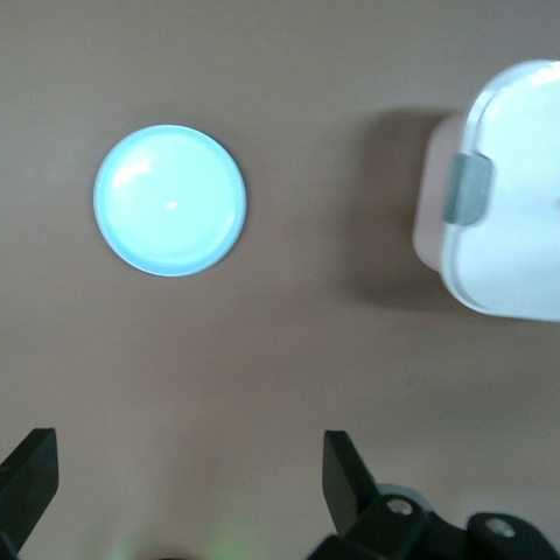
Q: How far is the blue plate from me, looking through this camera?
(A) 22 in
(B) 46 in
A: (A)
Q: What would you say the width of the blue plate is?
(A) 13 in
(B) 4 in
(C) 7 in
(D) 21 in
A: (C)
